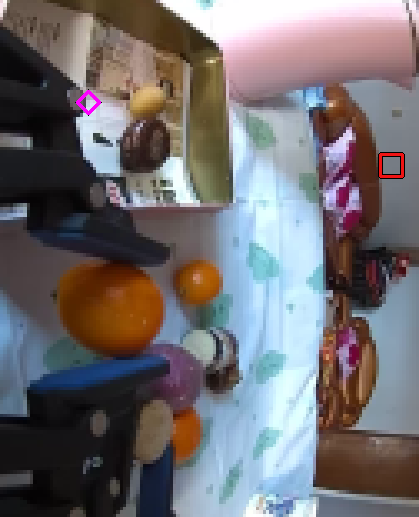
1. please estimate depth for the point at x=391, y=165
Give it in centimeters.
291.7
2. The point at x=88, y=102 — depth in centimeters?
18.4
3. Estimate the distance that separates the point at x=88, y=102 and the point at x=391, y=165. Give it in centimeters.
346.6
